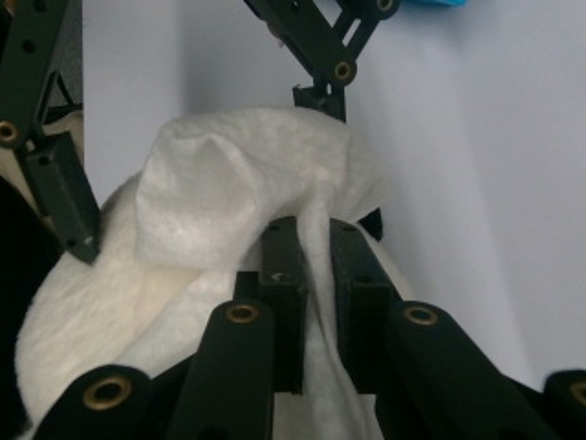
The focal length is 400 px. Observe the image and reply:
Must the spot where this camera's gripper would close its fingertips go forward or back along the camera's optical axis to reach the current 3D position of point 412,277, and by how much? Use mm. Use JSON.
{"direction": "forward", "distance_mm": 103}

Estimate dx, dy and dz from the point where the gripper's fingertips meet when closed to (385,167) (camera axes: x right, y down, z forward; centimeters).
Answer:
(5.2, -3.7, 12.1)

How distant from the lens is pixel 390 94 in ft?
0.815

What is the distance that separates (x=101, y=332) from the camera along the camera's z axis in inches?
3.51

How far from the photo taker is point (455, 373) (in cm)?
5.7

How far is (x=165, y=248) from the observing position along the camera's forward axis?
9.4cm

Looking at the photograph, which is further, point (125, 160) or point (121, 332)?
point (125, 160)

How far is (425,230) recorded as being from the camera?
22.4cm

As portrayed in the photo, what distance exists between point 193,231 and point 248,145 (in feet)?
0.106

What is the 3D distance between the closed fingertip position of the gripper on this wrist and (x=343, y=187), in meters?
0.025

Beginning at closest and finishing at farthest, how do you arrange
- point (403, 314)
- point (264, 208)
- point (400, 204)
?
point (403, 314), point (264, 208), point (400, 204)

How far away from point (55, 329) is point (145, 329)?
2.2 centimetres

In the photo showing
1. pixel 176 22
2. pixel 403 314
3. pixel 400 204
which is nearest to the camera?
pixel 403 314

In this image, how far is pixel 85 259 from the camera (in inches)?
3.84

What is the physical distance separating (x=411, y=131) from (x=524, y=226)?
0.081 metres

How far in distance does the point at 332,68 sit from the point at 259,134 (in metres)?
0.034

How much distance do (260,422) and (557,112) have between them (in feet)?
0.886

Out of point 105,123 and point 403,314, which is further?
point 105,123

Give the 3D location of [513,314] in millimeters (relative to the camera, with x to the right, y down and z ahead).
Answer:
(113, 49, 212)

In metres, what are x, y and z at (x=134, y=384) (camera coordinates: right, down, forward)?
(-0.023, 0.023, 0.055)

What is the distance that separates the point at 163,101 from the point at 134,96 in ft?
0.064

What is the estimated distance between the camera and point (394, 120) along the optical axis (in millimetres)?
243

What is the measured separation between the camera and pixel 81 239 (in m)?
0.103

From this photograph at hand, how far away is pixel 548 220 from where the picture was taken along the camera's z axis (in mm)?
227

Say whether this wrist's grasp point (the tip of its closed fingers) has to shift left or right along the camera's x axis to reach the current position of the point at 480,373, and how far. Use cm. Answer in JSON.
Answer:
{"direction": "right", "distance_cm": 2.5}

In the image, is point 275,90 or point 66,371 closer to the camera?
point 66,371

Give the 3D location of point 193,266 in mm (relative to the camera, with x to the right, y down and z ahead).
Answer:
(-24, 11, 94)
